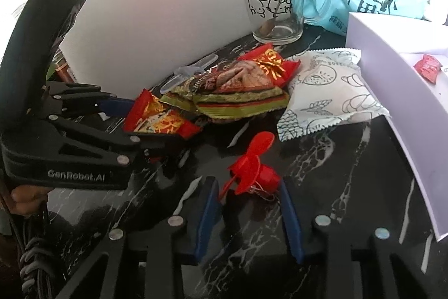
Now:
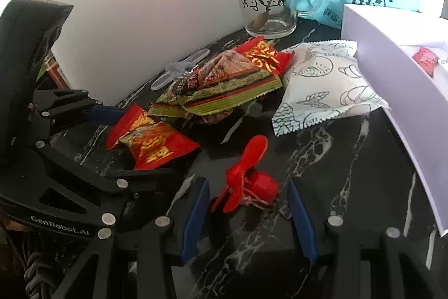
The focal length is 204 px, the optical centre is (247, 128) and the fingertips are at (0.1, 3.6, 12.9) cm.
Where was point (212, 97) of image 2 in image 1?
[224, 103]
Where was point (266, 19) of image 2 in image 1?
[273, 25]
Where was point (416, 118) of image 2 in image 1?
[415, 126]
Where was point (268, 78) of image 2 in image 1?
[280, 96]
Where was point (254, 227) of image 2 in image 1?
[257, 227]
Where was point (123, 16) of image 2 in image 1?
[131, 21]
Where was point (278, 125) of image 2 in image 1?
[283, 131]
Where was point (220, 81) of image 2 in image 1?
[236, 92]
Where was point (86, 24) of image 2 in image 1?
[93, 27]
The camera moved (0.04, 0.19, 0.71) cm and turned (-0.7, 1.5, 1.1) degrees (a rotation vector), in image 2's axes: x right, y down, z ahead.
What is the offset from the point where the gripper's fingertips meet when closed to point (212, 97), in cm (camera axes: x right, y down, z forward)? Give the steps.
Same point in image 1: (224, 103)
Lens distortion: small
Corrected for the turn = (224, 103) rotated by (0.7, -1.5, -1.1) degrees = (218, 101)
Shift in x = 218 - 212 = 6 px, too small to triangulate
Depth ~ 13.8 cm
Right of the camera = (x - centre x) * depth / focal length = (212 - 247) * 13.8 / 204 = -2.4 cm
Down from the camera = (y - centre y) * depth / focal length = (97 - 128) * 13.8 / 204 = -2.1 cm
Offset = (right, down, depth) - fingertips = (-2.4, -2.1, 13.8) - (0.1, 3.6, 12.9) = (-2.5, -5.7, 0.9) cm
Would the fingertips close on that exact spot? no
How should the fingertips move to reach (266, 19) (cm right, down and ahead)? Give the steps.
Same point in image 1: (273, 25)
Lens distortion: too large to triangulate
Depth ~ 22.6 cm
Right of the camera ~ 2.3 cm
Down from the camera ~ -13.4 cm
Offset = (right, down, depth) - fingertips = (2.3, -13.4, 22.6) - (0.1, 3.6, 12.9) = (2.2, -17.0, 9.7) cm
Would the fingertips close on that exact spot? no
